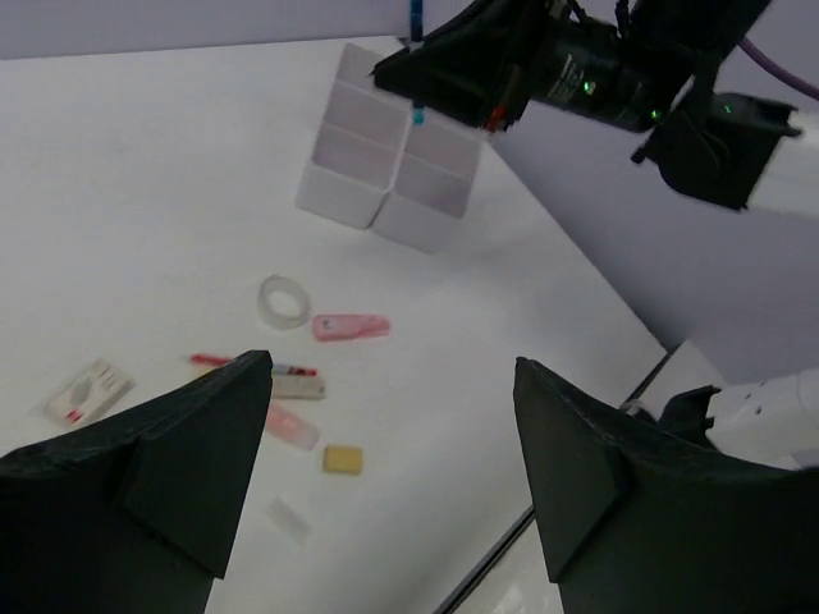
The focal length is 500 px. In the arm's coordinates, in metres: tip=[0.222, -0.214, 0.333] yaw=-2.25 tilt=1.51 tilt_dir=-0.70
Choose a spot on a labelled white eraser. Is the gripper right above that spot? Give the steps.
Labelled white eraser: at (81, 403)
Spot straight below the gripper: (231, 551)
Offset right in the image ≈ -0.133 m
Offset up in the image ≈ 0.089 m
Image right, in the arm's axes = (cos(yaw), sin(yaw)) = (cos(-2.25), sin(-2.25)) = (-0.628, -0.778)
Image up, in the arm's axes = (-sin(yaw), cos(yaw)) = (0.778, -0.628)
Move = offset right * image right + offset up * image up = -0.133 * (-0.628, -0.778) + 0.089 * (0.778, -0.628) = (0.153, 0.048) m
New position = tip + move = (0.222, -0.214) + (0.153, 0.048) = (0.375, -0.166) m
Distance to move = sqrt(0.153^2 + 0.048^2) = 0.160 m
Lined up (within 0.02 m)? 0.160 >= 0.02, so no
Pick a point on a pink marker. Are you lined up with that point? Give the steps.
Pink marker: at (346, 326)
Spot straight below the gripper: (231, 551)
Offset right in the image ≈ 0.068 m
Offset up in the image ≈ 0.218 m
Image right, in the arm's axes = (cos(yaw), sin(yaw)) = (cos(-2.25), sin(-2.25)) = (-0.628, -0.778)
Image up, in the arm's axes = (-sin(yaw), cos(yaw)) = (0.778, -0.628)
Move = offset right * image right + offset up * image up = 0.068 * (-0.628, -0.778) + 0.218 * (0.778, -0.628) = (0.127, -0.190) m
New position = tip + move = (0.222, -0.214) + (0.127, -0.190) = (0.349, -0.404) m
Distance to move = sqrt(0.127^2 + (-0.190)^2) = 0.229 m
Lined up (within 0.02 m)? 0.229 >= 0.02, so no
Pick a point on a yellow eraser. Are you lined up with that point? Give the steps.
Yellow eraser: at (342, 459)
Spot straight below the gripper: (231, 551)
Offset right in the image ≈ 0.078 m
Offset up in the image ≈ 0.081 m
Image right, in the arm's axes = (cos(yaw), sin(yaw)) = (cos(-2.25), sin(-2.25)) = (-0.628, -0.778)
Image up, in the arm's axes = (-sin(yaw), cos(yaw)) = (0.778, -0.628)
Move = offset right * image right + offset up * image up = 0.078 * (-0.628, -0.778) + 0.081 * (0.778, -0.628) = (0.014, -0.112) m
New position = tip + move = (0.222, -0.214) + (0.014, -0.112) = (0.236, -0.326) m
Distance to move = sqrt(0.014^2 + (-0.112)^2) = 0.113 m
Lined up (within 0.02 m)? 0.113 >= 0.02, so no
